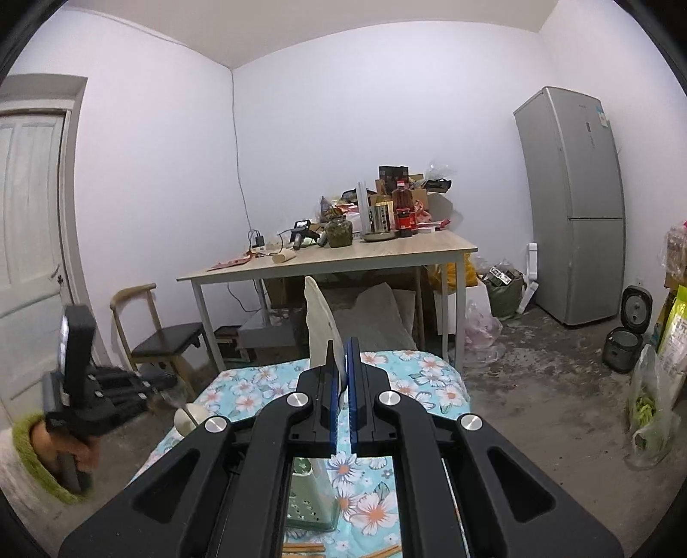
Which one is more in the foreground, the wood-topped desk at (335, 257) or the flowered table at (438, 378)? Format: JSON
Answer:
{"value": "flowered table"}
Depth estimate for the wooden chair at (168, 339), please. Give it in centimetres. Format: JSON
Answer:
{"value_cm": 116}
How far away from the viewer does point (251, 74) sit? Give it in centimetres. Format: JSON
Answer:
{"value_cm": 198}
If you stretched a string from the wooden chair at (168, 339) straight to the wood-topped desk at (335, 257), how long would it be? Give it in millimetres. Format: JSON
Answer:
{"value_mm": 995}
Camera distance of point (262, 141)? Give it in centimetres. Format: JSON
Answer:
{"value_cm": 214}
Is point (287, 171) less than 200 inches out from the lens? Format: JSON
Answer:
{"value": true}
